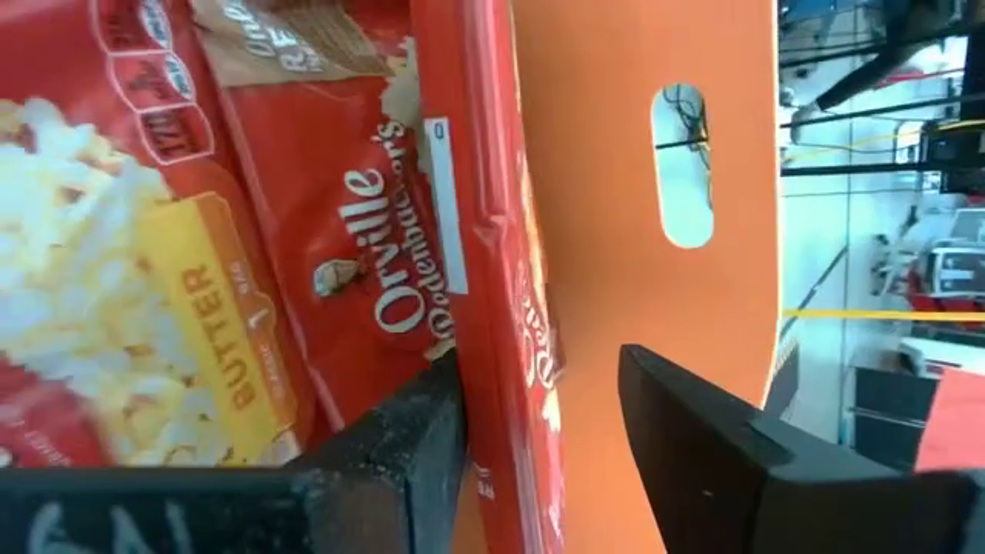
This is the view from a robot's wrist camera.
From the hand's current position, the red bag at (464,30) is to the left.
Relative to where the jaws point in the wrist view, the red bag at (464,30) is 64 mm up.
